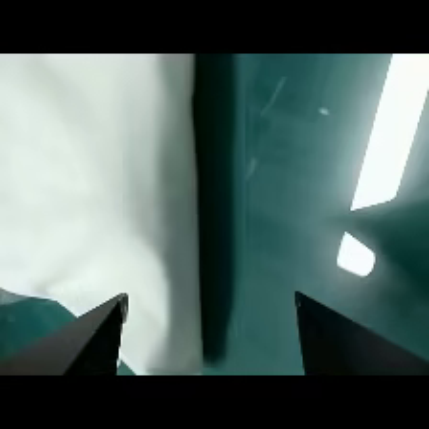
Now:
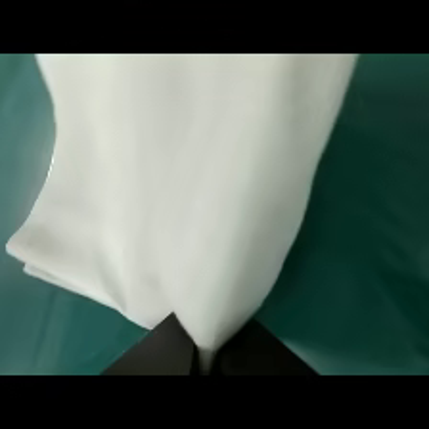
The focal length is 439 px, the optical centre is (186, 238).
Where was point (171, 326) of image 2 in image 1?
on the gripper
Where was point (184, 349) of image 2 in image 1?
on the gripper
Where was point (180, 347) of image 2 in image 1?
on the gripper
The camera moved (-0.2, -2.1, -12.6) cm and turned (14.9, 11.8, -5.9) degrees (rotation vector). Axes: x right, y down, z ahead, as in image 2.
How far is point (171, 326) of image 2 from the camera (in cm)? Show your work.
Match in image 1: it moves with the camera, so can't triangulate
Depth by eye ≈ 13.4 cm
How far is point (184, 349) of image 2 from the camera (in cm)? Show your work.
Match in image 1: it moves with the camera, so can't triangulate
Depth by eye ≈ 11.9 cm
